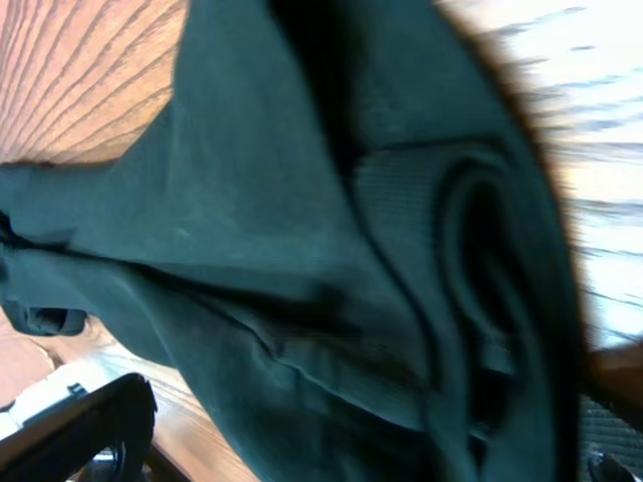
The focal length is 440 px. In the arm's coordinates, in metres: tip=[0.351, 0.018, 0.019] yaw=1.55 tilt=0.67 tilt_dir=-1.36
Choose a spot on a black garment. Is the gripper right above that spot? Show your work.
Black garment: at (308, 249)
Where the gripper would land: (405, 344)
Gap right in the image: about -0.032 m
Gap up in the image: about 0.014 m
Image right, in the arm's axes = (cos(yaw), sin(yaw)) = (cos(1.55), sin(1.55)) = (0.021, 1.000)
Image up, in the arm's axes = (-sin(yaw), cos(yaw)) = (-1.000, 0.021)
Move = gap right * image right + gap up * image up = -0.032 * (0.021, 1.000) + 0.014 * (-1.000, 0.021) = (-0.015, -0.032) m
New position = tip + move = (0.351, 0.018) + (-0.015, -0.032) = (0.336, -0.014) m
Length of the move = sqrt((-0.015)^2 + (-0.032)^2) = 0.035 m
Lined up (within 0.02 m)? 0.035 >= 0.02, so no
